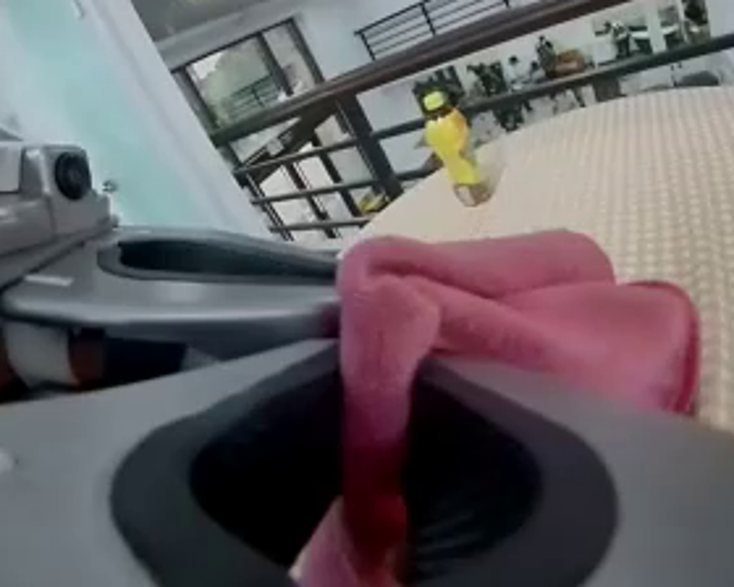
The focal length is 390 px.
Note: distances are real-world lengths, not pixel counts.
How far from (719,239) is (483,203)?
0.381 metres

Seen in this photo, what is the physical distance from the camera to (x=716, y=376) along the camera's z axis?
0.978 ft

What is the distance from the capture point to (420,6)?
5.447 m

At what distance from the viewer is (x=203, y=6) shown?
3740mm

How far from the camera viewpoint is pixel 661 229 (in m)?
0.431

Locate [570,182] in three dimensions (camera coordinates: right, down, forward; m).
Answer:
(0.334, -0.165, 0.588)

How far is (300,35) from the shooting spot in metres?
5.907

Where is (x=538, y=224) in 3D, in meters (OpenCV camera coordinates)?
(0.257, -0.093, 0.564)

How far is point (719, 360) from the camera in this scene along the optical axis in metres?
0.303

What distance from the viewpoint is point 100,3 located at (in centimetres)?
111.1

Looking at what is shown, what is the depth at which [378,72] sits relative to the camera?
1075 mm

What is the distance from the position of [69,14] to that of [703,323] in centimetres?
218.1

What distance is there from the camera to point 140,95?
4.413ft

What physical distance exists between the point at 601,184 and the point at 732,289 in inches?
10.77

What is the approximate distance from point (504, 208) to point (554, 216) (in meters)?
0.096

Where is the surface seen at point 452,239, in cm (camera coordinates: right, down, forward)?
(14.0, -8.4, 64.9)

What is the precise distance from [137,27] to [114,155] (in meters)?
0.769
